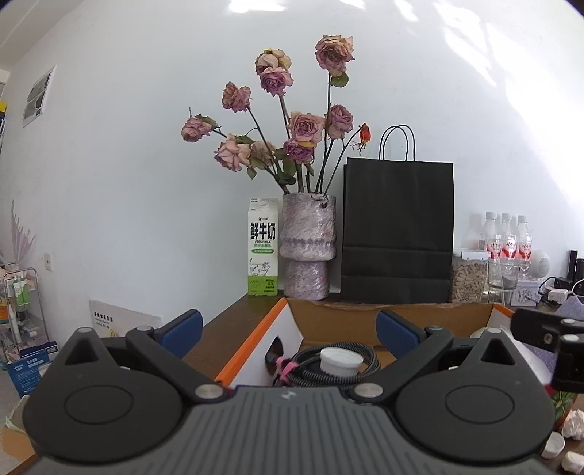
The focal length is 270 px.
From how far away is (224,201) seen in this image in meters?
0.75

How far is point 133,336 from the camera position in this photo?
84 millimetres

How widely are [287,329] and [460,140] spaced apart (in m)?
0.67

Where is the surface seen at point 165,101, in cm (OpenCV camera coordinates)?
(-42.0, -48.1, 76.2)

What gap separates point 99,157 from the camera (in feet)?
2.75

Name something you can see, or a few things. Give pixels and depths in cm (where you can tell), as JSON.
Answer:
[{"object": "coiled braided cable", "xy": [324, 380]}, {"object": "black paper bag", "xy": [398, 234], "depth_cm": 56.6}, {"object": "milk carton", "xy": [263, 252], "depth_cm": 64.0}, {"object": "cardboard box", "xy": [365, 316], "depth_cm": 36.4}, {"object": "wooden table", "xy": [237, 318], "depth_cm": 48.9}]

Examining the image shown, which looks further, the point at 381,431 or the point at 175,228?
the point at 175,228

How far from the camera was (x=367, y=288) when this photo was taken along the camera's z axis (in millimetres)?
580

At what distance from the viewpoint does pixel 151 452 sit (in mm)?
35

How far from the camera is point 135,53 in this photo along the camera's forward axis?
77.2 cm

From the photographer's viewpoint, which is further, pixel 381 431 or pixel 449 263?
pixel 449 263

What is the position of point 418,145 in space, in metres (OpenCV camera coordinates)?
(0.341, -0.261, 0.634)

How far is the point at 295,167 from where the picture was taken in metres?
0.60

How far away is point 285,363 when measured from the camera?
9.15 inches

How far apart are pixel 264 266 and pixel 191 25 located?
3.005 ft

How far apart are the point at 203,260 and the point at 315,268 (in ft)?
1.16

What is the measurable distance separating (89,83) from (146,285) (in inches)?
38.53

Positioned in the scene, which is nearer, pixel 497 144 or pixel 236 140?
pixel 236 140
